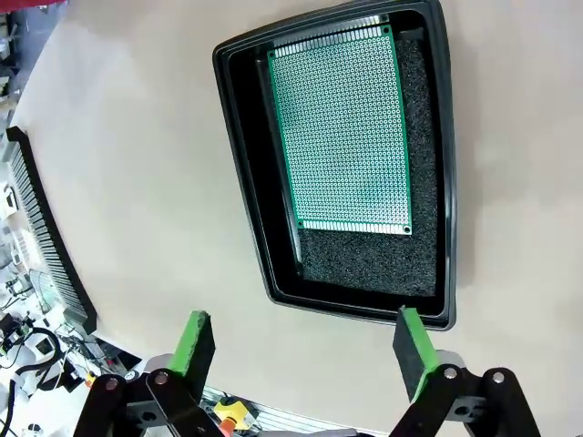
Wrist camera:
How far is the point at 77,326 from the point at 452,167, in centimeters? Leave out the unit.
81.3
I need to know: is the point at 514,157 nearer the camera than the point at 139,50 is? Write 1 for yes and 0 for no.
1
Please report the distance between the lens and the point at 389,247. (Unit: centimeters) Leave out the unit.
19.9
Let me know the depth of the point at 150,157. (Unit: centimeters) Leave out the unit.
31.1
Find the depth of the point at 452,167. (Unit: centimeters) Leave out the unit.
14.9
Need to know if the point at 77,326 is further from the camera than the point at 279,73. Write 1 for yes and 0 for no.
1
